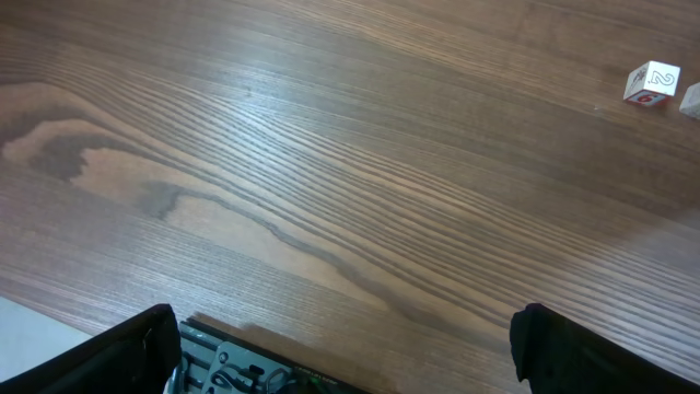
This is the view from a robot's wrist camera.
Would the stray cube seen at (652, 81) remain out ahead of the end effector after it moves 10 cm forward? yes
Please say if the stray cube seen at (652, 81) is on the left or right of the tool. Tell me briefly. My answer: right.
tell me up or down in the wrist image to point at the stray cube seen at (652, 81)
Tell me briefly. Nudge it up.
